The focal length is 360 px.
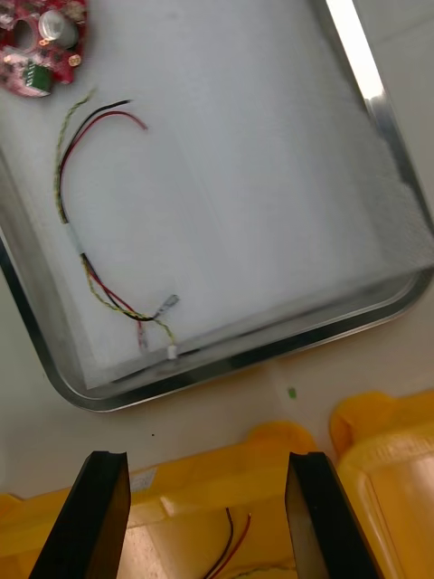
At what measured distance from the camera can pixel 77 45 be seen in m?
0.237

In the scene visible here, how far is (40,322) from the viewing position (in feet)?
0.804

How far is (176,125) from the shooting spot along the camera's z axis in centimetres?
23.9

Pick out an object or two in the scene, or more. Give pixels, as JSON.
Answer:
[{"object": "cable", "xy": [74, 237]}]

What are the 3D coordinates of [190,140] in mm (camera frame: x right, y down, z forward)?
(-13, -99, 238)

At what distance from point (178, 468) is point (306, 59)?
0.280m

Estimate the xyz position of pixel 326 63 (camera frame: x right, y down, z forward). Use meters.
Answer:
(0.073, -0.139, 0.218)

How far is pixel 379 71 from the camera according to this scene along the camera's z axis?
21.4 centimetres

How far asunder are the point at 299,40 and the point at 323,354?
0.202 m

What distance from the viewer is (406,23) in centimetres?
20.9

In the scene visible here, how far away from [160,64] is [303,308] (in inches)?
7.44

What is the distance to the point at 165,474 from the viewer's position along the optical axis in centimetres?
24.1

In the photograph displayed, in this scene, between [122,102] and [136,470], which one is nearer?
[122,102]

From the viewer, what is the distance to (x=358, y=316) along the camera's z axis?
20.2cm

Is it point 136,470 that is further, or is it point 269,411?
point 136,470

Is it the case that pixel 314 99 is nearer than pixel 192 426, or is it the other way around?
pixel 314 99

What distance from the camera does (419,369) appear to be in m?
0.233

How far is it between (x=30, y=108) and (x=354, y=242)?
24.6cm
